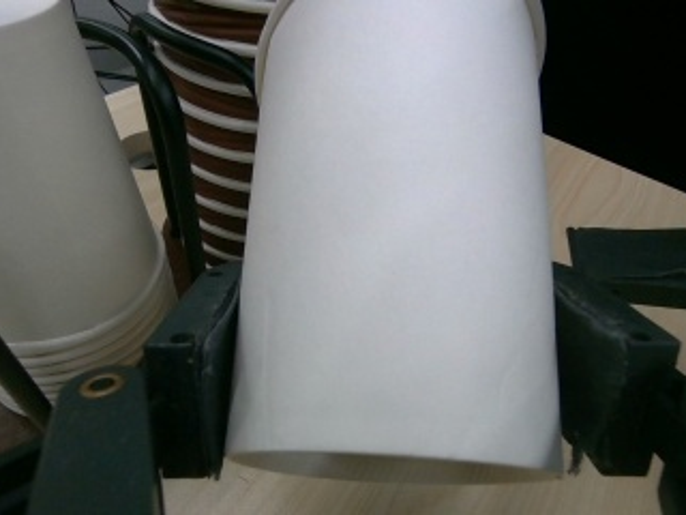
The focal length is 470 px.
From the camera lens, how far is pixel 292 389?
6.3 centimetres

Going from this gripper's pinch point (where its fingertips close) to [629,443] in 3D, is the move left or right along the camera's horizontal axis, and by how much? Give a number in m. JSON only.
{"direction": "right", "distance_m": 0.031}

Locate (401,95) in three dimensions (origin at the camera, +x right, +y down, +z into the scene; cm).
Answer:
(0.8, -2.3, 6.6)

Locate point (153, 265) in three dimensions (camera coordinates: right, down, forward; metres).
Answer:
(-0.067, 0.003, 0.166)

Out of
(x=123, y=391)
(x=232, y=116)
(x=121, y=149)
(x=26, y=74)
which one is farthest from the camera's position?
(x=232, y=116)

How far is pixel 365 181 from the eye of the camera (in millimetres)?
65

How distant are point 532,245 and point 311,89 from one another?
0.138 feet

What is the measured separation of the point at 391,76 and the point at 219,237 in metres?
0.16

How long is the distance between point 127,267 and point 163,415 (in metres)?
0.10

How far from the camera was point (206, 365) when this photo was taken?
0.07 meters

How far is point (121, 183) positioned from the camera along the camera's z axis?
0.14 meters

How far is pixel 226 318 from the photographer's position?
2.99 inches

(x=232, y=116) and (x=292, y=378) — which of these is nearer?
(x=292, y=378)

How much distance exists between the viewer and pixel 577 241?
0.438 ft

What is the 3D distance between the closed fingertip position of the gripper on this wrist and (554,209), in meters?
0.26

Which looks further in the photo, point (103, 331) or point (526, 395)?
point (103, 331)

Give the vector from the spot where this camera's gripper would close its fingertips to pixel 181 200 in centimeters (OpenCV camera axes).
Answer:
(-6.3, -2.6, 3.7)

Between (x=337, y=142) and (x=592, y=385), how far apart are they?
5.3cm

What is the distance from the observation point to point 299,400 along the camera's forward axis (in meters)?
0.06

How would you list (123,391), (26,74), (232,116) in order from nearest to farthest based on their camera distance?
(123,391) → (26,74) → (232,116)

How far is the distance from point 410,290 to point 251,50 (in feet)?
0.40

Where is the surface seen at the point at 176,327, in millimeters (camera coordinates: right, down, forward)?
(-26, 11, 72)

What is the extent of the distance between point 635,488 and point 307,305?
20.6 cm

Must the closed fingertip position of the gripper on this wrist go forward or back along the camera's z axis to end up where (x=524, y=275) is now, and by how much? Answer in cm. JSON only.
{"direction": "back", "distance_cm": 4.5}

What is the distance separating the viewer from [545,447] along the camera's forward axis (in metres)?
0.07

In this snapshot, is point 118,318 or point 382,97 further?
point 118,318

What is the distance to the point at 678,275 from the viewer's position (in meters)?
0.12
